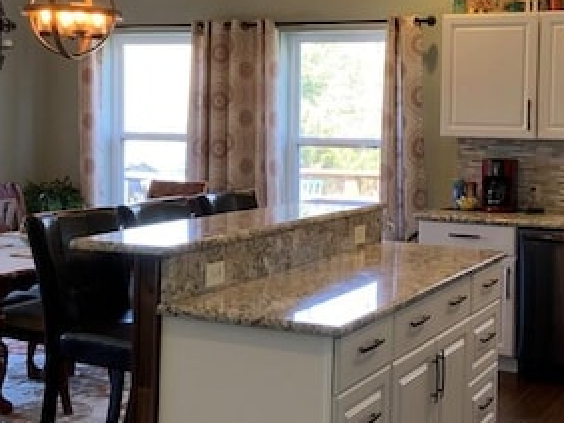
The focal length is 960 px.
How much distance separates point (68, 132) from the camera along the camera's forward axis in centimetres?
728

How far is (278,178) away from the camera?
643 cm

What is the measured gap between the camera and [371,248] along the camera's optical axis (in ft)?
13.5

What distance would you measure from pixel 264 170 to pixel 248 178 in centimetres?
14

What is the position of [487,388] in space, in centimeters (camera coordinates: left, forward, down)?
(-85, 395, 73)

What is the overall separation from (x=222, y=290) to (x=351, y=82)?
11.2 ft

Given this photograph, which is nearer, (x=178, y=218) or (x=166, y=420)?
(x=166, y=420)

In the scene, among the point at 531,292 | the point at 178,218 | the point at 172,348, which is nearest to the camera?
the point at 172,348

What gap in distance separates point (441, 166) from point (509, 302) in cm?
111

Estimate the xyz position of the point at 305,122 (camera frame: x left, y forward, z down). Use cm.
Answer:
(-17, 649, -61)

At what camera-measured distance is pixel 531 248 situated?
16.7 ft

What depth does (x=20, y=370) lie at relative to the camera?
17.9 ft

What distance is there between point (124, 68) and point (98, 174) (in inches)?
31.4

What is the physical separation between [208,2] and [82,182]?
1.63m

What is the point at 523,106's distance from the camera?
532 cm

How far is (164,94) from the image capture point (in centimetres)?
697

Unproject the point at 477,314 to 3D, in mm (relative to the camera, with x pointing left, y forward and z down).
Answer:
(-766, 3723, 401)

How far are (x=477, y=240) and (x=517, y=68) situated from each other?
100 centimetres

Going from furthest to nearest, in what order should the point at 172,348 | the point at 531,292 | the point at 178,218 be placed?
the point at 531,292 > the point at 178,218 > the point at 172,348

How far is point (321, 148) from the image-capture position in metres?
6.46

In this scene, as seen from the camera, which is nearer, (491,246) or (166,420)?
(166,420)

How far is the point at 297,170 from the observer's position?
6.54 m
